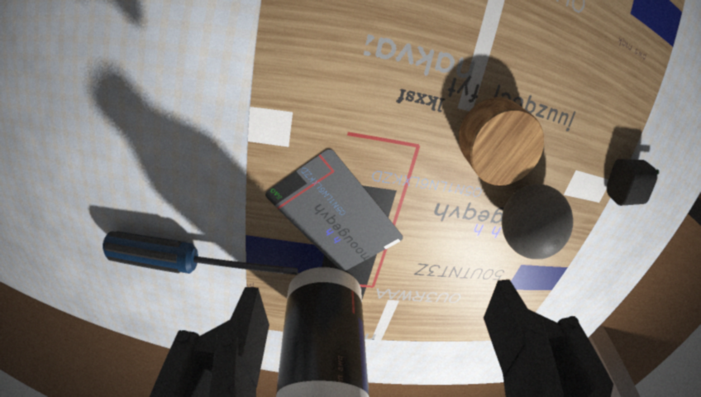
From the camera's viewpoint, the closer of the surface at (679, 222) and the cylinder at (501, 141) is the cylinder at (501, 141).
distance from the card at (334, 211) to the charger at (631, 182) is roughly 8.6in
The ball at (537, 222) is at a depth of 7.1in.
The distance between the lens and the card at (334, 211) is 8.6in.
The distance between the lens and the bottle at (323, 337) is 7.7in.
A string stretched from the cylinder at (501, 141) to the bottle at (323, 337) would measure 6.1in.
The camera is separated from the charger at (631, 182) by 7.3in.
